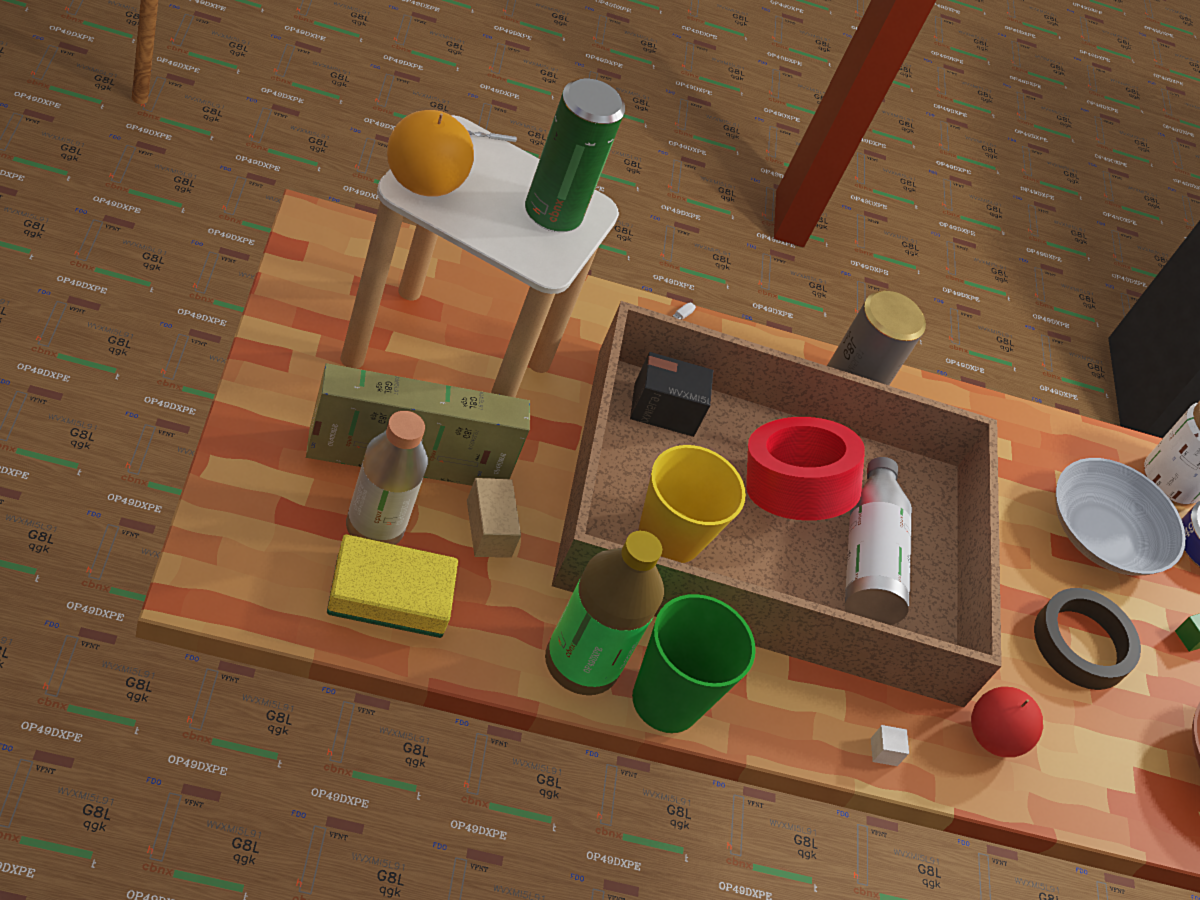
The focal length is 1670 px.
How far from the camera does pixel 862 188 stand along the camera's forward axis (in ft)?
10.948

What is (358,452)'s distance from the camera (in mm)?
1493

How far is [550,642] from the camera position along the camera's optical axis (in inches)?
56.33

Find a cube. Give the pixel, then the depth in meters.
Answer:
(889, 745), 1.458 meters

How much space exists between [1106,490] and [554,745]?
0.926 meters

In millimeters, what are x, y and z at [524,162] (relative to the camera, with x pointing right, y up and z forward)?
(-68, 257, 1490)

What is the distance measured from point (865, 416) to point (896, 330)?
0.097 m

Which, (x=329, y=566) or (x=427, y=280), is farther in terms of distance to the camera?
(x=427, y=280)

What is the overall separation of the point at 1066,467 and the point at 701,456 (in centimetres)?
43.3

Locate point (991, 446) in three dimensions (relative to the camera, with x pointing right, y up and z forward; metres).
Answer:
(0.388, 0.003, 1.653)

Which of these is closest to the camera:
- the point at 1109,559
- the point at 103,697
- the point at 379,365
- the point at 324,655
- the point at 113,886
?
the point at 324,655

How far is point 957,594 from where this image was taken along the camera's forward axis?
5.304ft

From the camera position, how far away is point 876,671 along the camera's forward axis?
1.515 m

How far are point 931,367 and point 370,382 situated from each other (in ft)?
5.941

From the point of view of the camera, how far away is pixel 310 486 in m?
1.481

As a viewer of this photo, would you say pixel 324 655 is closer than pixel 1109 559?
Yes

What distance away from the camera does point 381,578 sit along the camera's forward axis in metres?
1.406

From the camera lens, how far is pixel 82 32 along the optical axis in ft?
9.748
